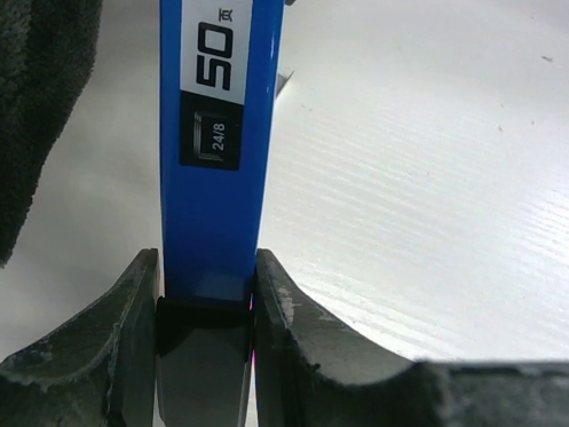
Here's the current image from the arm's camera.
Prompt: Which one is deeper in the image, pixel (167, 194) or pixel (442, 235)?
A) pixel (167, 194)
B) pixel (442, 235)
Response: B) pixel (442, 235)

Prompt: How far from the camera would you say pixel (393, 105) is?
A) 0.111 m
B) 0.245 m
C) 0.165 m
D) 0.365 m
Response: B) 0.245 m

Prompt: Along the viewing direction, how far away is pixel (387, 8)?
A) 0.570 m
B) 0.265 m
C) 0.124 m
Response: B) 0.265 m

